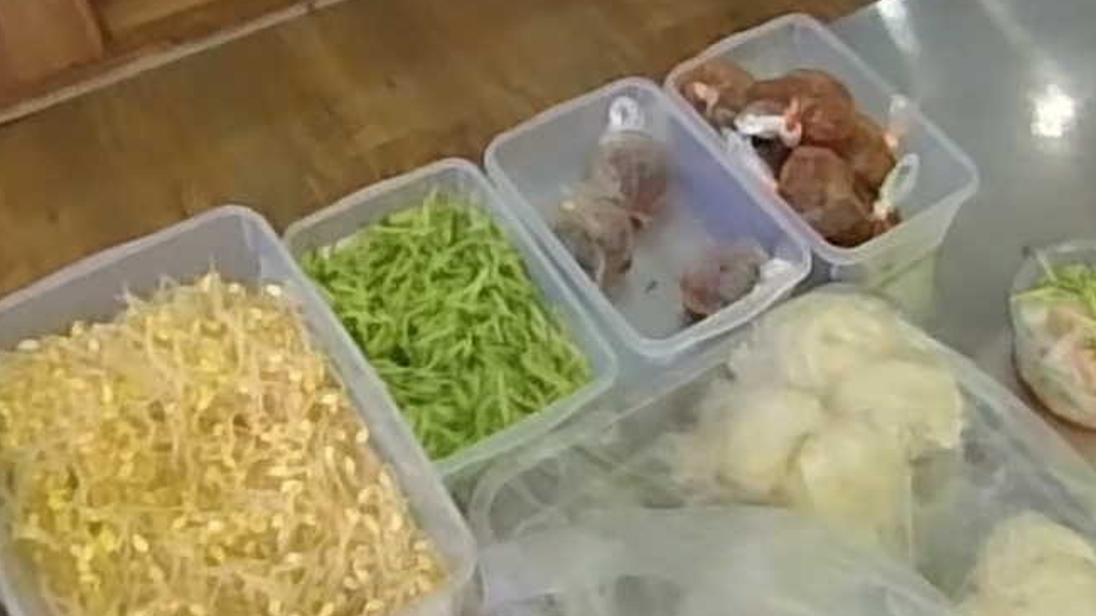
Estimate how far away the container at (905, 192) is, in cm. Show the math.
Edges: (677, 66), (927, 316)
Actual size: about 27.5 cm
Apparent size = sqrt((927 - 677)^2 + (316 - 66)^2) = 354 px
Focal length: about 1290 px
Distance from the camera = focal length * actual size / apparent size = 1290 * 27.5 / 354 = 100.2 cm
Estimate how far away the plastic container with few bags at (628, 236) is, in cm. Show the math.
Edges: (567, 101), (737, 329)
Actual size: about 21.1 cm
Apparent size = sqrt((737 - 567)^2 + (329 - 101)^2) = 284 px
Distance from the camera = focal length * actual size / apparent size = 1290 * 21.1 / 284 = 95.8 cm
